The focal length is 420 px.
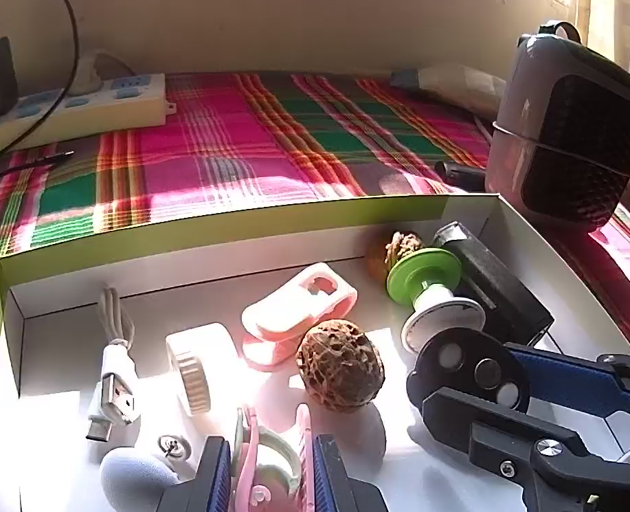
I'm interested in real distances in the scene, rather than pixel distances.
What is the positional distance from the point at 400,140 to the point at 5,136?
319mm

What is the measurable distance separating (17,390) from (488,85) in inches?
18.84

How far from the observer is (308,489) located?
100mm

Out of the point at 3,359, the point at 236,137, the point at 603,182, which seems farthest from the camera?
the point at 236,137

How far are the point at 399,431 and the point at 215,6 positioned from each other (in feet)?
1.420

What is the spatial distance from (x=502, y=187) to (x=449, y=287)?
0.417 feet

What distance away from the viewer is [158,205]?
8.68 inches

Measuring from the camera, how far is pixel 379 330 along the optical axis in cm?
17.1

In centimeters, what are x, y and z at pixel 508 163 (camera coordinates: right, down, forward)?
(12.5, -6.4, 25.0)

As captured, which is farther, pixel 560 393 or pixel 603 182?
pixel 603 182

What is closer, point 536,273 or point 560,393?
point 560,393

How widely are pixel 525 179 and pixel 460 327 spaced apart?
14.8 cm

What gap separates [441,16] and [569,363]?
0.482 metres

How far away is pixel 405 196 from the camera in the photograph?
0.191 meters

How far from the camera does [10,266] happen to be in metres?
0.131

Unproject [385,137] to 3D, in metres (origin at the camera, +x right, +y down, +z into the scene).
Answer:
(0.060, -0.101, 0.345)

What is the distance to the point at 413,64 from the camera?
49.8 cm

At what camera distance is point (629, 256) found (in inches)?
11.41

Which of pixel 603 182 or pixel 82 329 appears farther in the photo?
pixel 603 182

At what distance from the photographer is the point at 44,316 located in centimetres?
14.9

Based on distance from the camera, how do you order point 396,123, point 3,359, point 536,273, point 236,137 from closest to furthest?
1. point 3,359
2. point 536,273
3. point 236,137
4. point 396,123

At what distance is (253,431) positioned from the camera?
0.363 feet

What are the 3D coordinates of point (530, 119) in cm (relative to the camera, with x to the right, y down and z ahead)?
(13.1, -8.9, 22.7)
